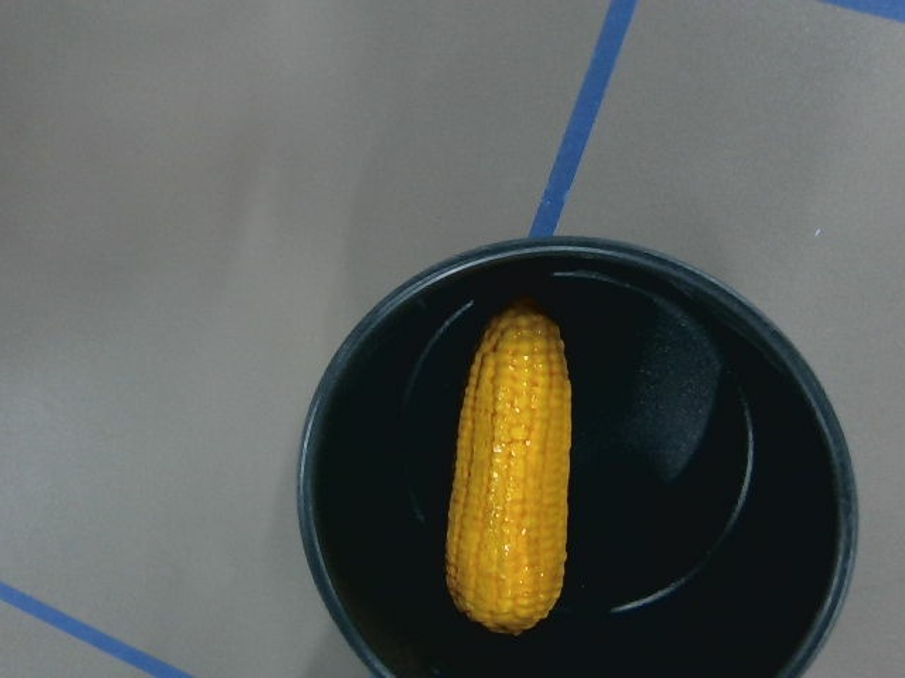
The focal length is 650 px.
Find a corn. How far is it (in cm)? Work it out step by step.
Pixel: (511, 483)
Edges: (501, 631), (518, 301)
Size in pixels = sqrt((518 - 501)^2 + (631 - 301)^2) = 330 px
Real size ≈ 12.5 cm
Distance from the camera = focal length * real size / size in pixels = 650 * 12.5 / 330 = 24.6 cm
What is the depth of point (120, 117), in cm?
31.7
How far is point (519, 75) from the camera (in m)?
0.276
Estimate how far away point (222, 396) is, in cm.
32.2
